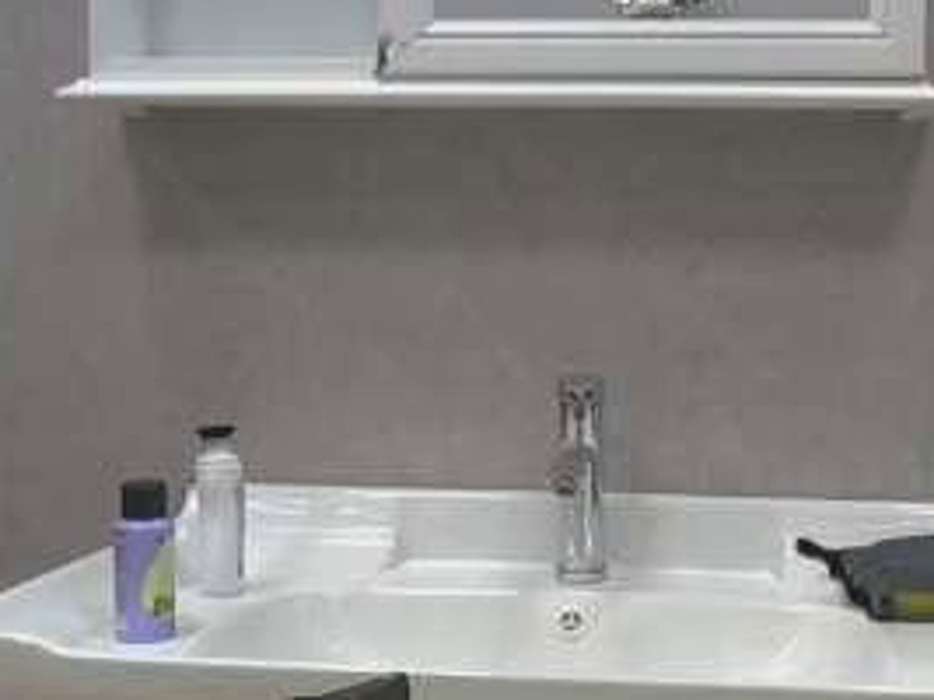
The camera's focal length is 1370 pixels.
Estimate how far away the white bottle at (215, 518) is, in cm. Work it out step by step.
Physical span ≈ 14.7 cm
Edge pixels: (215, 425), (215, 593)
Span in the image = 593 - 425 = 168 px
Distance = focal length × physical span / span in the image = 1370 × 14.7 / 168 = 119.9 cm
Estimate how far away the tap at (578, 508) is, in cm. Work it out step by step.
Physical span ≈ 19.5 cm
Edge pixels: (575, 376), (580, 582)
Span in the image = √((580 - 575)² + (582 - 376)²) = 206 px
Distance = focal length × physical span / span in the image = 1370 × 19.5 / 206 = 129.7 cm
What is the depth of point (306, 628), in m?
1.195
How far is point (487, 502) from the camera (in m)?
1.335
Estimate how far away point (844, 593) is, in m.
1.234
